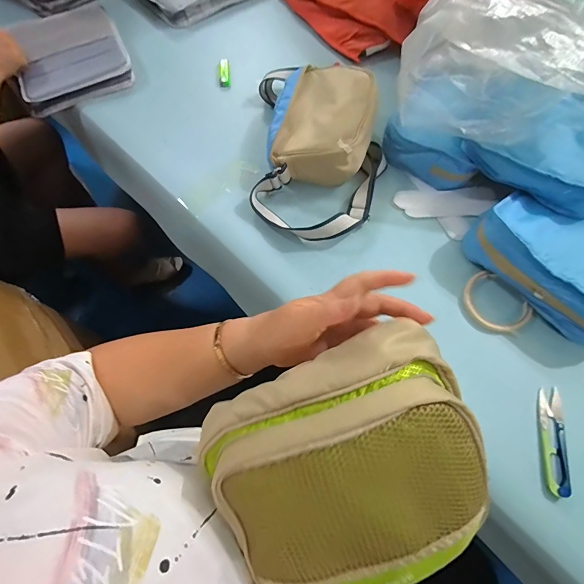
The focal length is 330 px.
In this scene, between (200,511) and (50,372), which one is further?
(50,372)

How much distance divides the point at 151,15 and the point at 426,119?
71.9 cm

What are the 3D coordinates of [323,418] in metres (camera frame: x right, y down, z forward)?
(0.021, 0.085, 0.223)

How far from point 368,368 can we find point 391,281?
78mm

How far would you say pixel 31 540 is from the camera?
0.181 metres

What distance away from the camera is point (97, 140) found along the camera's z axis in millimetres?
688

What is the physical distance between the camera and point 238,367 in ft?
1.055

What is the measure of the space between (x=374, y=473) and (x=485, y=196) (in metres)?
0.497

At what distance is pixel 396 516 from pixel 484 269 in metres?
0.383

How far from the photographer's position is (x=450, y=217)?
1.758 feet

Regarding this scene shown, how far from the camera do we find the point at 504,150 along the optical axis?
0.472m

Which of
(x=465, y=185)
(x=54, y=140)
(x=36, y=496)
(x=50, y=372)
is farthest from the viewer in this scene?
(x=54, y=140)

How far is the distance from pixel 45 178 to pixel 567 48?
1.351 metres

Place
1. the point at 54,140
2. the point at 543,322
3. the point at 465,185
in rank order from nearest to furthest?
the point at 543,322 < the point at 465,185 < the point at 54,140

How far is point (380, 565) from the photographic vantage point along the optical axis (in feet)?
0.745

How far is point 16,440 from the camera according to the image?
9.02 inches

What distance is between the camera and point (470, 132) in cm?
48.4

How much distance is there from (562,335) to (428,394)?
342mm

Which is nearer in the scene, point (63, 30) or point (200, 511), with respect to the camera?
point (200, 511)

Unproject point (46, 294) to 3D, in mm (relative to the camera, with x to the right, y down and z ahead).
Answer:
(-715, 6, 972)

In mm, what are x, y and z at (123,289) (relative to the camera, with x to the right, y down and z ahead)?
(-609, -7, 1208)

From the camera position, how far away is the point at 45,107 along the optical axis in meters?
0.664
